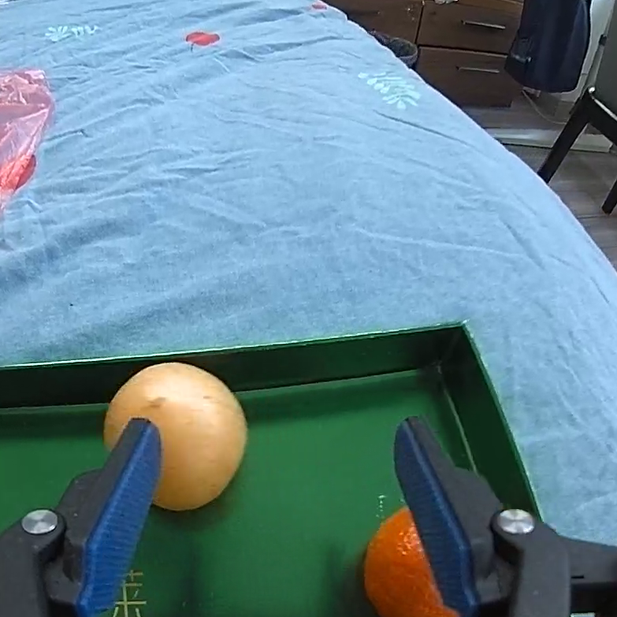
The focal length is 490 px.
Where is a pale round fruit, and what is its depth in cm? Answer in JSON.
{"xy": [202, 424], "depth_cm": 15.5}
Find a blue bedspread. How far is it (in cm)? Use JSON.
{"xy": [245, 175], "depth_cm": 30.6}
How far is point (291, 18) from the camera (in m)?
0.595
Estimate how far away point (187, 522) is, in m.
0.168
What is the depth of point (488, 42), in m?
1.335
